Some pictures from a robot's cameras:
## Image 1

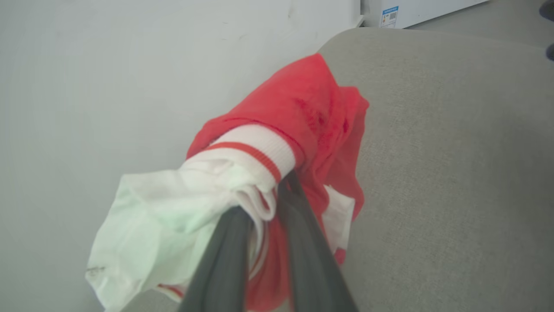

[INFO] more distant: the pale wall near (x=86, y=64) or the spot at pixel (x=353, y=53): The spot at pixel (x=353, y=53).
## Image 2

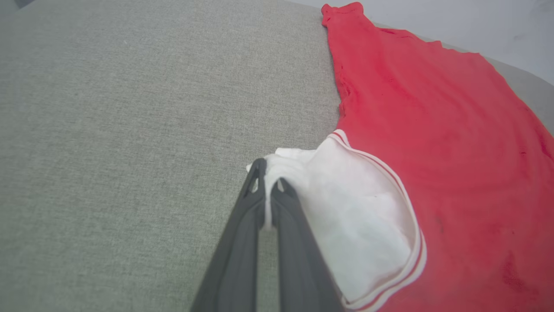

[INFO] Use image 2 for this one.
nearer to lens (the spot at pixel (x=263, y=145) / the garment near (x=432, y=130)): The spot at pixel (x=263, y=145).
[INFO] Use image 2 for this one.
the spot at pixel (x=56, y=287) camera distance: 12.1 cm.
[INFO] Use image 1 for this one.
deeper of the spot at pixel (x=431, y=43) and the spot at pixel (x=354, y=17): The spot at pixel (x=354, y=17).
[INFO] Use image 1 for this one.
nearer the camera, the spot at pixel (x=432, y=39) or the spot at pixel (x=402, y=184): The spot at pixel (x=402, y=184).
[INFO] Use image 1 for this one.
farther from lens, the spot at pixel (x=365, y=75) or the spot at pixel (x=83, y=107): The spot at pixel (x=365, y=75).
